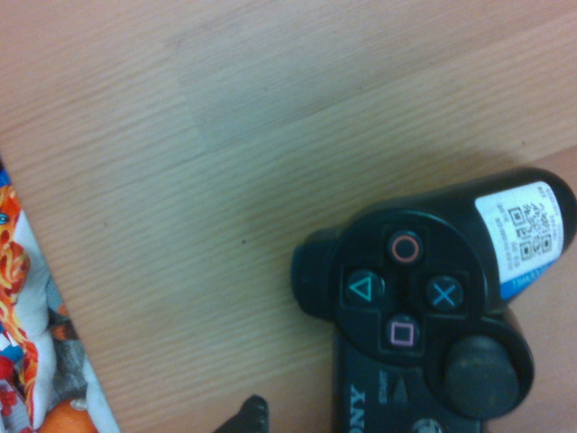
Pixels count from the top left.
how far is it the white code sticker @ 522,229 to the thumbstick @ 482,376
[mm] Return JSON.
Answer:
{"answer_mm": 44}
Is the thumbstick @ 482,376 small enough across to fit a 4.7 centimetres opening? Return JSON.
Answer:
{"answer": true}
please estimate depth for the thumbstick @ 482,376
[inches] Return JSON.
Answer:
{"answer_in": 5.9}
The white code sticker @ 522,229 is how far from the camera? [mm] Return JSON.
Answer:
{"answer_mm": 162}
